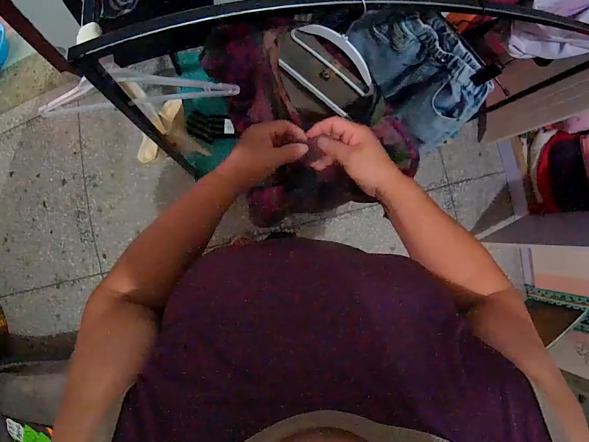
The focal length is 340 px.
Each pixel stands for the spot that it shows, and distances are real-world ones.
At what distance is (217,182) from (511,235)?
5.808ft

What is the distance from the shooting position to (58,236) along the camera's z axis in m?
1.24

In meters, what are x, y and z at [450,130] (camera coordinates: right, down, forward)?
(0.318, -0.185, 0.615)

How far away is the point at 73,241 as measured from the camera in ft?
4.16

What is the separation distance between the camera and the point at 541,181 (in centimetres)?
139.8

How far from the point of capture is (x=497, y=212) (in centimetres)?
161.6

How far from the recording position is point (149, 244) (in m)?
0.37

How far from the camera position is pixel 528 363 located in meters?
0.20

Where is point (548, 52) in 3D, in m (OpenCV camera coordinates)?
(0.801, -0.532, 0.737)

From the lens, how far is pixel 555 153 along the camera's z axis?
4.278ft

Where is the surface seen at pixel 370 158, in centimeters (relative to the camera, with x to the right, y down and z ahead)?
(9.3, -7.7, 40.3)

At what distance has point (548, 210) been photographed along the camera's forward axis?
1384 mm

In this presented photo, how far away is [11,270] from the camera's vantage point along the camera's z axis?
118.1cm
